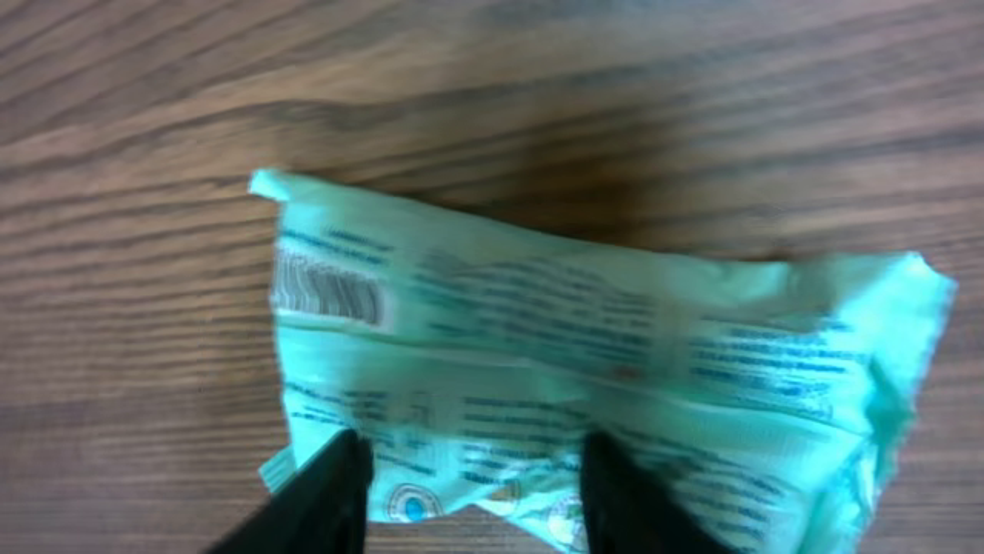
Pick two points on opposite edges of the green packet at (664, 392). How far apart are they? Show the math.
True size ~ 13.5 cm
Endpoints: (277, 342), (909, 424)
Size in the image = sqrt((909 - 277)**2 + (424 - 342)**2) = 637 px
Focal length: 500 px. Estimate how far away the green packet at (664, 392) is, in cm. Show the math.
Depth = focal length * true size / size in the image = 500 * 13.5 / 637 = 10.6 cm
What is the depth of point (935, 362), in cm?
10.2
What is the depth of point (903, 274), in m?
0.096
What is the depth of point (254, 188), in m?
0.119
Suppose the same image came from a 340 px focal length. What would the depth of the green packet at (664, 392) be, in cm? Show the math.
Depth = focal length * true size / size in the image = 340 * 13.5 / 637 = 7.2 cm
